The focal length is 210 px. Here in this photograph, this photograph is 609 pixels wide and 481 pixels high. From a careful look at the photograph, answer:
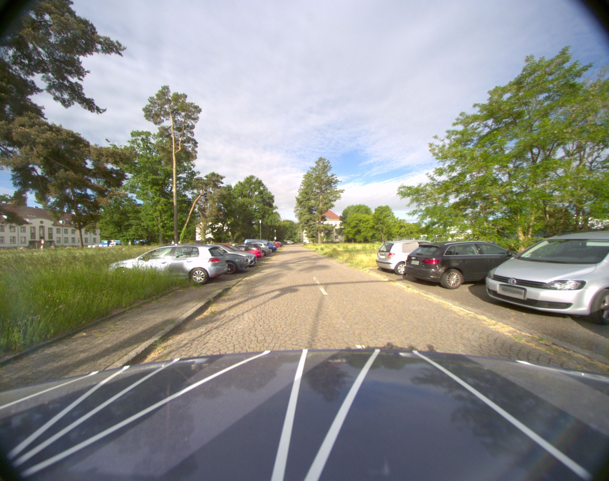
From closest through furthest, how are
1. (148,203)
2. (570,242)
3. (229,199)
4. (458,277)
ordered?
1. (570,242)
2. (458,277)
3. (148,203)
4. (229,199)

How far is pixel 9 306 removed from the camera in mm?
3347

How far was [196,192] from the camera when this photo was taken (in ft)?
173

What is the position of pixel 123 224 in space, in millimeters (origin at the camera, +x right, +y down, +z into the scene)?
(-56136, -5625, 65880)

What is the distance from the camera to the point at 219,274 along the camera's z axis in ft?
26.7

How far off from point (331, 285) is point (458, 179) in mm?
10029

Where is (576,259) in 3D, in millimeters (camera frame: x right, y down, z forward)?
(6399, 384, 5047)

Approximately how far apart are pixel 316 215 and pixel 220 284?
204 feet

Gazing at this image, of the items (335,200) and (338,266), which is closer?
(338,266)

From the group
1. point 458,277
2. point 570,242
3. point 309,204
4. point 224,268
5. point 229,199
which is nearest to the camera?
point 570,242

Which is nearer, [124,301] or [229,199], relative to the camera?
[124,301]

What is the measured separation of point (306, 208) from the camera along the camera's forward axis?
72820 millimetres

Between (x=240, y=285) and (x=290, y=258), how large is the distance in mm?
11880

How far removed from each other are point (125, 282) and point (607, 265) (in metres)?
10.1

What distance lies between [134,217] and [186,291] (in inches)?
3132

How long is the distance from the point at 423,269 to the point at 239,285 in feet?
22.0

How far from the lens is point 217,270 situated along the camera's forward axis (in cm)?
798

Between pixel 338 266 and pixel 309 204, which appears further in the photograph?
pixel 309 204

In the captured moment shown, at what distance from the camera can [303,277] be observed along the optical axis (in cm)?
948

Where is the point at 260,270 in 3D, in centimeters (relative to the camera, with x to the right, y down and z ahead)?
(-269, 166, 1275)

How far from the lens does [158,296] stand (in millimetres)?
5750

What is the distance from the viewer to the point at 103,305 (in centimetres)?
425

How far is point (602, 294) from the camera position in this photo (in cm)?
360
